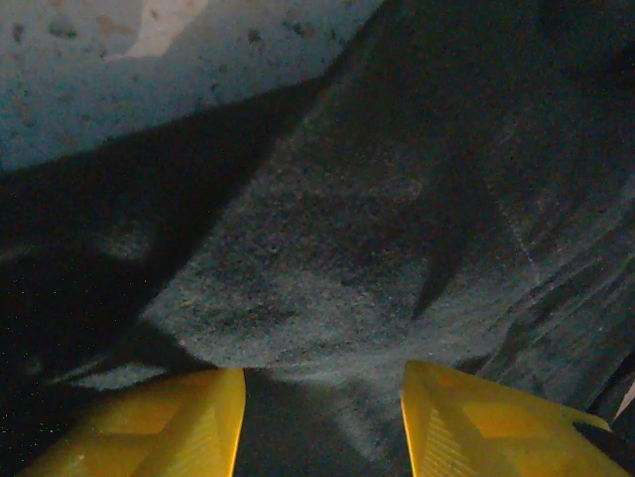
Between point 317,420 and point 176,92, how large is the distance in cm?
10.6

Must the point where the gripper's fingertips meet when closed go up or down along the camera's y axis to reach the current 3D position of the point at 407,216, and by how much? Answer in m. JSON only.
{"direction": "up", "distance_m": 0.040}

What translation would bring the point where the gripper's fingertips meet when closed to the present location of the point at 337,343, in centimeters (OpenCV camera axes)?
(0.4, -0.7, 0.6)

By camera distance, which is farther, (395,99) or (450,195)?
(450,195)

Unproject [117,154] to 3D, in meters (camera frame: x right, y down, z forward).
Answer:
(-0.033, -0.014, 0.063)

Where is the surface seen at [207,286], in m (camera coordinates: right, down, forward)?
(-0.021, 0.009, 0.073)

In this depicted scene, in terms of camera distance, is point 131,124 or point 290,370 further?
point 290,370

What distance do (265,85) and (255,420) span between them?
0.090m

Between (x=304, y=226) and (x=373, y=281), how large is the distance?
27mm

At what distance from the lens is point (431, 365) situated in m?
0.085

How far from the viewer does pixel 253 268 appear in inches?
3.04

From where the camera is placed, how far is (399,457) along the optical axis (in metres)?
0.168

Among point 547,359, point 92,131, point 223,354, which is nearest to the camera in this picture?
point 92,131

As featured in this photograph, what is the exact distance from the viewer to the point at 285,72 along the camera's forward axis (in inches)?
2.84

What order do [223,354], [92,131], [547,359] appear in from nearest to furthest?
[92,131] → [223,354] → [547,359]

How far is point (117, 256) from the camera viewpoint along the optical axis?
0.066 meters

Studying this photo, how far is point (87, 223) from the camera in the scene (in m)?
0.063

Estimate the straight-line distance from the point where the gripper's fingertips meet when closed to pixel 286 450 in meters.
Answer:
0.049

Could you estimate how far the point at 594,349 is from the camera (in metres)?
0.309

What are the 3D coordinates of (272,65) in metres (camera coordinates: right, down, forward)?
(-0.008, -0.032, 0.070)

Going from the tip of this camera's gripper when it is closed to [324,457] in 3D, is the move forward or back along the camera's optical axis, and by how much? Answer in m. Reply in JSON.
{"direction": "forward", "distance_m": 0.046}

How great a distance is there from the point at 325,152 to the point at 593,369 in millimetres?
395

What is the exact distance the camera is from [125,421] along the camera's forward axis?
6.7 centimetres

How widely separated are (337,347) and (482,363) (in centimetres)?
9.4

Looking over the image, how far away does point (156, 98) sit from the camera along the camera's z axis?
6.3 cm

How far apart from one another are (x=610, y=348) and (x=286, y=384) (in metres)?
0.360
